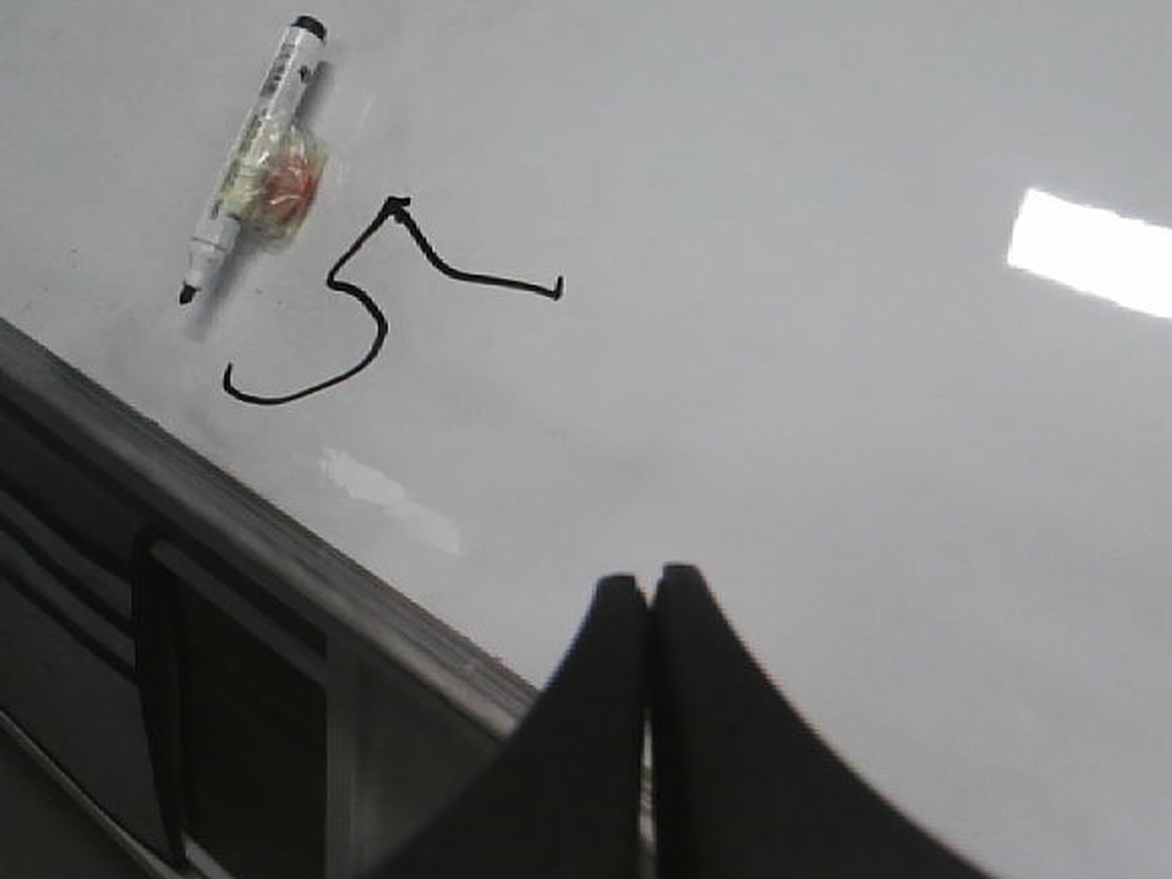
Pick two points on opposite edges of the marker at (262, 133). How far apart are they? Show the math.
Actual size ≈ 13.1 cm
Endpoints: (186, 302), (314, 21)
Apparent size = √((314 - 186)² + (302 - 21)²) = 309 px
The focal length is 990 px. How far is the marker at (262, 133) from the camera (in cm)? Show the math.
Distance = focal length × actual size / apparent size = 990 × 13.1 / 309 = 42.0 cm
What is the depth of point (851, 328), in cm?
32.4
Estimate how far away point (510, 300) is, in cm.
36.9
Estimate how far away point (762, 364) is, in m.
0.330
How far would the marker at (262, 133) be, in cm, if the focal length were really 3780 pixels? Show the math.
Distance = focal length × actual size / apparent size = 3780 × 13.1 / 309 = 160.3 cm
